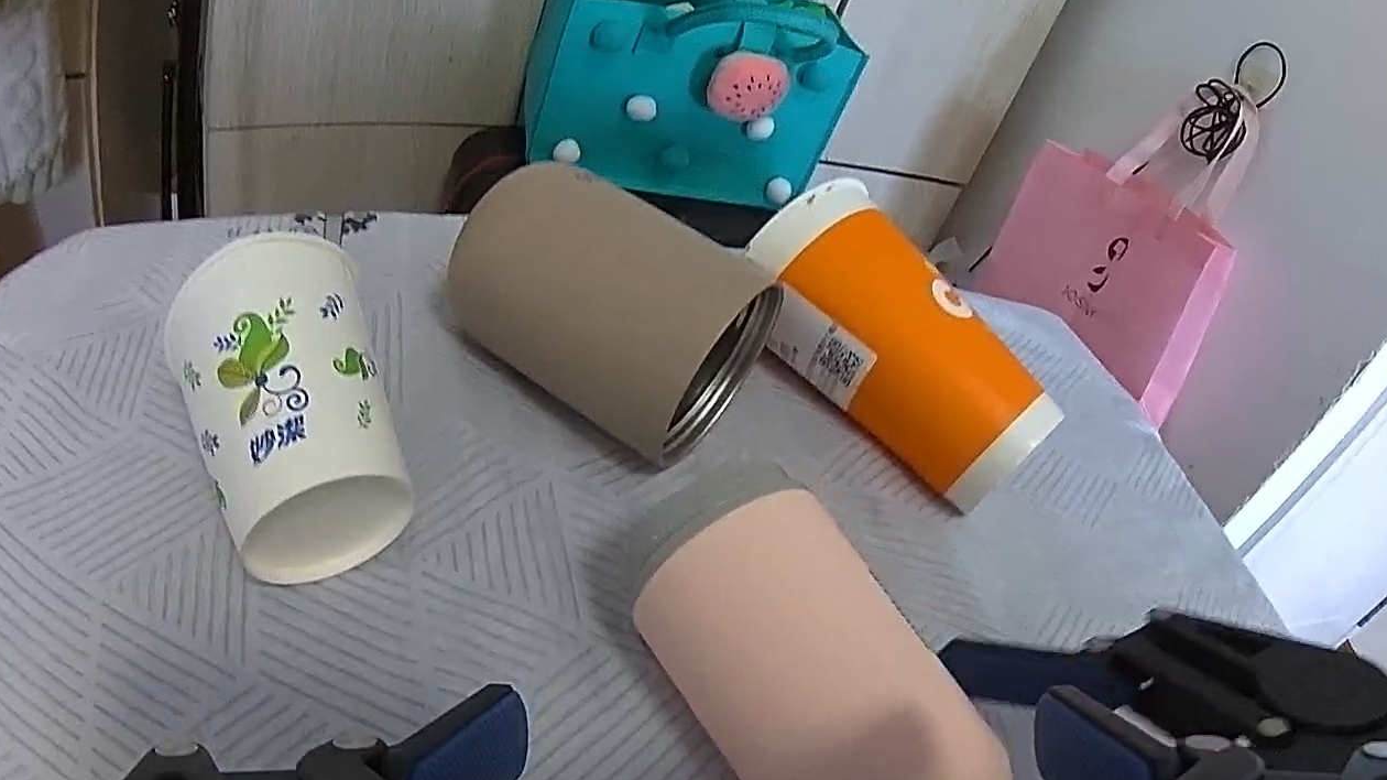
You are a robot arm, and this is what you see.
Prompt: Does the white leaf-printed paper cup at pixel (x=264, y=336) miss out on being the more distant of it and the orange cup at pixel (x=870, y=326) from the lens?
Response: yes

Prompt: If this photo were flipped horizontally, which side of the white leaf-printed paper cup at pixel (x=264, y=336) would the orange cup at pixel (x=870, y=326) appear on, left or right?
Response: left

Prompt: If the two objects were actually the same size, which would look bigger in the image, the white leaf-printed paper cup at pixel (x=264, y=336) or the orange cup at pixel (x=870, y=326)?
Response: the white leaf-printed paper cup

